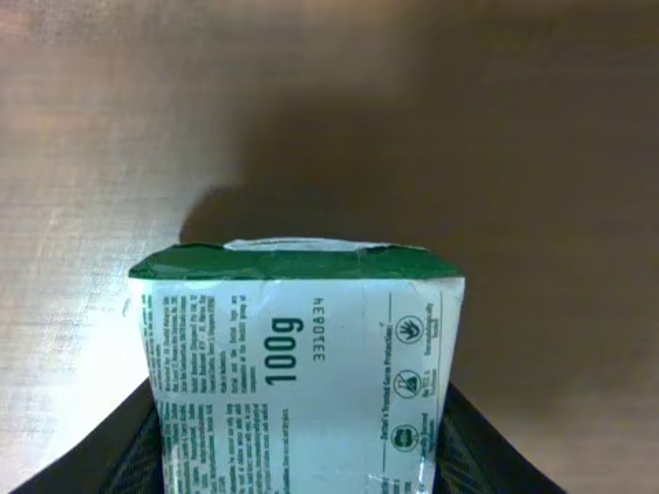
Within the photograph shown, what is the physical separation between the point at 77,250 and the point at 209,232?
1.18 inches

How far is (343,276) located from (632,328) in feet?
0.264

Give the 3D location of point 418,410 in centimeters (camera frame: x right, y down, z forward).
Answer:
(1.3, 2.5, 6.9)

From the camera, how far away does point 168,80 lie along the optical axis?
0.297 feet

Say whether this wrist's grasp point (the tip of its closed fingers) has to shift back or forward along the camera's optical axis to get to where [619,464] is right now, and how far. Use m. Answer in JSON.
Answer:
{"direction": "forward", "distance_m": 0.018}

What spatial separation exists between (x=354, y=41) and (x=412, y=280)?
0.055m

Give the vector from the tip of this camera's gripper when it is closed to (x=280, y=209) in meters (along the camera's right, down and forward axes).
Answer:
(-0.003, -0.043, 0.002)

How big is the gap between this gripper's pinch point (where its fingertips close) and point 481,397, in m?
0.045

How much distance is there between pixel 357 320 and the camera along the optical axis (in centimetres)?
6.5

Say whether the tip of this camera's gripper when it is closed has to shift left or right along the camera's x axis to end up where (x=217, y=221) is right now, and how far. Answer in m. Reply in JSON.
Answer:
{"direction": "left", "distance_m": 0.017}

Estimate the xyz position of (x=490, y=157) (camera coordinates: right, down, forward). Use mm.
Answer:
(34, -19, 98)

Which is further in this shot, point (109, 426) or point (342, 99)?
point (342, 99)

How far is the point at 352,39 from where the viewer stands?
0.302ft

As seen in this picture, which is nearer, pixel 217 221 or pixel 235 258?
pixel 235 258

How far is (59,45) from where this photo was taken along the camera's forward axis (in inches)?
3.45

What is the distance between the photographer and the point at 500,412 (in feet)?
0.356

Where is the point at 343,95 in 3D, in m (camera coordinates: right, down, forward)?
(0.003, -0.032, 0.094)

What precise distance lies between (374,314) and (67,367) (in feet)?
0.254

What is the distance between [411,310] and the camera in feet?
0.216

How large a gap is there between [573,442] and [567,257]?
46 millimetres

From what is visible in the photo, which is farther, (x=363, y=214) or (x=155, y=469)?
(x=363, y=214)

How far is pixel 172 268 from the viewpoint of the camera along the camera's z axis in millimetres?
66

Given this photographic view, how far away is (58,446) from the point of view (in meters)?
0.102

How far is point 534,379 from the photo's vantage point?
0.353 ft

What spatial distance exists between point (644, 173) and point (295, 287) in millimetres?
85
